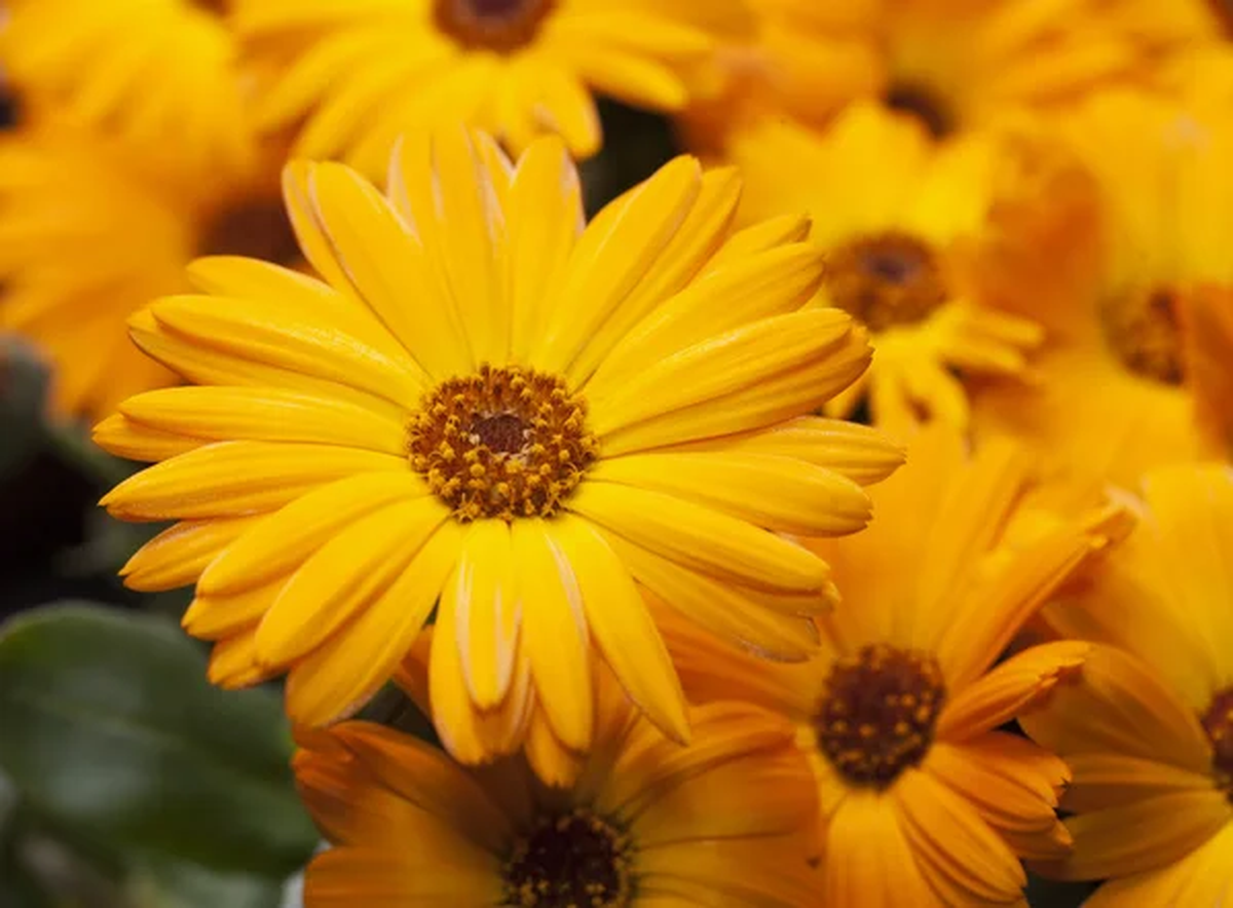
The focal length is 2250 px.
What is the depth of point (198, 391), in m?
0.189
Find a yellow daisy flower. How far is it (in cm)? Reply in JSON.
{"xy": [498, 432], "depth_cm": 20.6}
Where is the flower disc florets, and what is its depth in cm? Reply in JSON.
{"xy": [502, 442], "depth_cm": 20.5}
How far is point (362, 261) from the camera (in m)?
0.201
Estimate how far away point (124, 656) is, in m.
0.255
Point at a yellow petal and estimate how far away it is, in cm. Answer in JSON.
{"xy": [237, 479], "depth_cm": 18.4}
